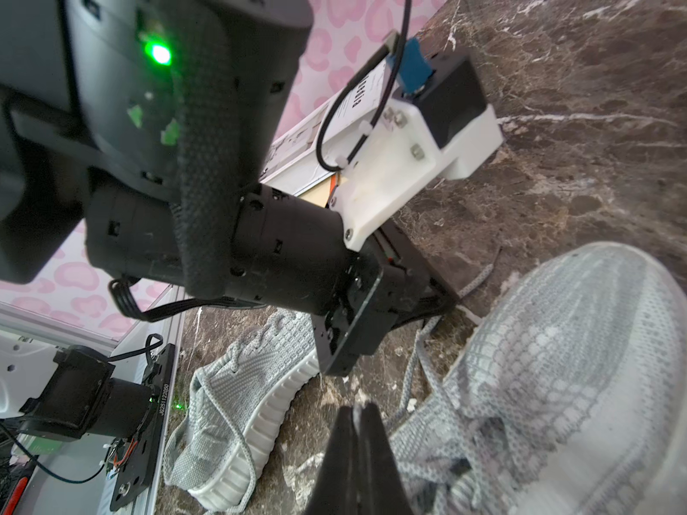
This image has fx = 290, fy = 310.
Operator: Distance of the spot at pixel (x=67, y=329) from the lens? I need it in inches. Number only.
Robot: 25.9
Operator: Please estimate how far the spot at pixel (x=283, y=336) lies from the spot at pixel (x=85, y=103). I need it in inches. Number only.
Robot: 7.8
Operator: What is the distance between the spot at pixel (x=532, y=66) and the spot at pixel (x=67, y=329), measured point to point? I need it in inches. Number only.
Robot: 37.0
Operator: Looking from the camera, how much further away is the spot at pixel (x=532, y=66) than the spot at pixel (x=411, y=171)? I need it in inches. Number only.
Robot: 6.2
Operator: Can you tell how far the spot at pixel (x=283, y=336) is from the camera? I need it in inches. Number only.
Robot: 9.8
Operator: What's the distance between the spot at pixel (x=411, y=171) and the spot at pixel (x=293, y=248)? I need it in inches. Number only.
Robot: 2.4
